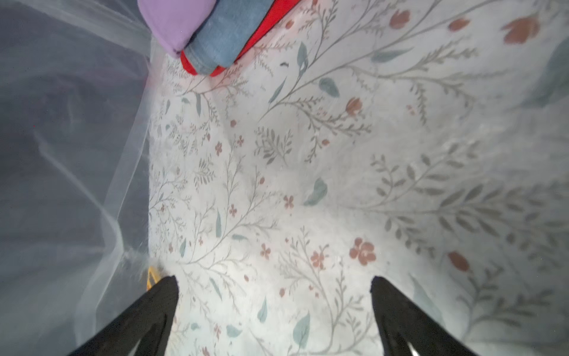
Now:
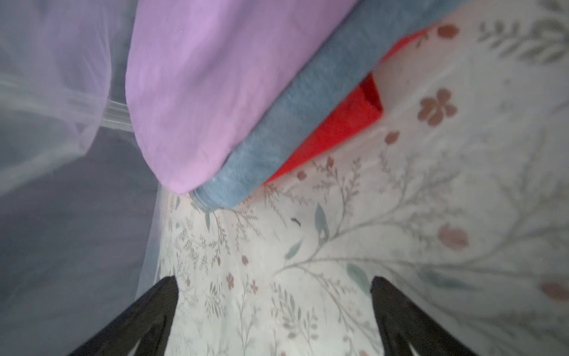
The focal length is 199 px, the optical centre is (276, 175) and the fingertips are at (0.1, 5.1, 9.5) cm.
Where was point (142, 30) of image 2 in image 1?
out of view
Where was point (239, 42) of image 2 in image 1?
out of view
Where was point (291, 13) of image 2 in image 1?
out of view
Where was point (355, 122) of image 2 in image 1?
out of view
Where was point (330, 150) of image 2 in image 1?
out of view
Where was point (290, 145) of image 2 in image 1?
out of view
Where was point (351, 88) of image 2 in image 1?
out of view
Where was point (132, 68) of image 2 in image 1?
out of view
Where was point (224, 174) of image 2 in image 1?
[219, 13]
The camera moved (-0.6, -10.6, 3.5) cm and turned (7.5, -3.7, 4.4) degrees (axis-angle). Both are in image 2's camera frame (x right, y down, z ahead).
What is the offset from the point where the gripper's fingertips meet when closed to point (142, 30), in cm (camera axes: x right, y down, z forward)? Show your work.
Match in image 1: out of view, so can't triangulate
Depth by eye: about 16.6 cm
Right of the camera: about -11.2 cm
Down from the camera: about -11.3 cm
Offset = (right, down, depth) - fingertips = (-11.2, -11.3, 16.6) - (0.1, 5.1, 9.5) = (-11.3, -16.4, 7.1) cm
Would the fingertips close on that exact spot? no
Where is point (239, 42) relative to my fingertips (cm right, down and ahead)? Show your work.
Match in image 1: out of view, so can't triangulate
Depth by eye: about 9.2 cm
Right of the camera: about -1.7 cm
Down from the camera: about -5.7 cm
Offset = (right, down, depth) - fingertips = (-1.7, -5.7, 9.2) - (0.1, 5.1, 9.5) = (-1.8, -10.8, -0.3) cm
Would the fingertips close on that exact spot? no
